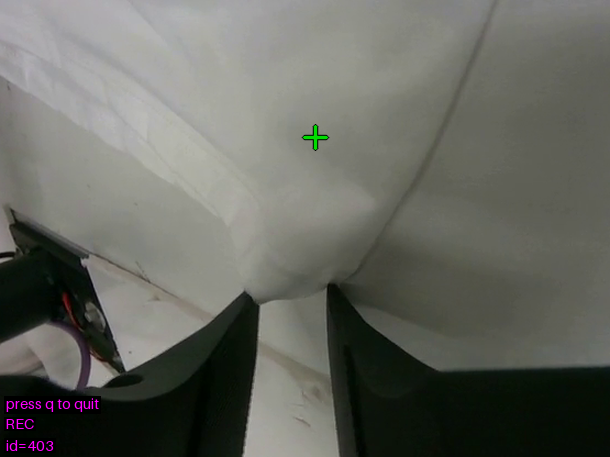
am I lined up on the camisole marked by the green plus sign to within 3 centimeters nope
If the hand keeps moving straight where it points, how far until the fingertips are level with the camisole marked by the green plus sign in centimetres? 2.6 centimeters
